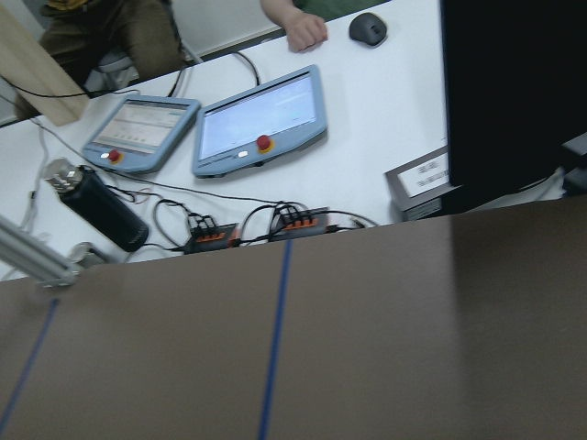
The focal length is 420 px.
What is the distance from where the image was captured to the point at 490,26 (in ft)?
1.13

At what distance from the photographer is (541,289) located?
44.5cm

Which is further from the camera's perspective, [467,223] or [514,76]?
[467,223]

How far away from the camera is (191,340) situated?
1.850 feet

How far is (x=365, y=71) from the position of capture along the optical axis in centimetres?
87.5

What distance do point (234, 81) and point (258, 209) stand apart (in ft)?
1.42

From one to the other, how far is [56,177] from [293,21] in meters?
0.63

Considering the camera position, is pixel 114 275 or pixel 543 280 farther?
pixel 114 275

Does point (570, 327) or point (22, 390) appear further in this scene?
point (22, 390)

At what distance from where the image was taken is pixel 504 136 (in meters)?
0.46

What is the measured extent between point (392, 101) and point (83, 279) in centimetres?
63.4

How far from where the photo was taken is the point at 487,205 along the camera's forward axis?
60.2cm

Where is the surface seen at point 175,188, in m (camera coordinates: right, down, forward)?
(-0.244, -0.062, 0.875)

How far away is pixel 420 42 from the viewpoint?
0.86 metres

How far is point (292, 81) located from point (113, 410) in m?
0.69

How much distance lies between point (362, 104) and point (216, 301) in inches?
18.76

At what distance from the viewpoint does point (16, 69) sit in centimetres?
102.8

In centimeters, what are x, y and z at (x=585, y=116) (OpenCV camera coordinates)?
(31.8, -11.1, 45.9)

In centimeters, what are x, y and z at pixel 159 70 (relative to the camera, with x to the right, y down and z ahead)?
(-39.9, -44.0, 125.3)

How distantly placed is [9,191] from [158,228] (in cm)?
55.9

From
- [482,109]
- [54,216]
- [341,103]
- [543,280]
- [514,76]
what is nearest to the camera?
[514,76]

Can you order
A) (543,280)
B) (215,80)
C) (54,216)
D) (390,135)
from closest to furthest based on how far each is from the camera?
(543,280), (390,135), (54,216), (215,80)

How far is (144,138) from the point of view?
3.179 ft
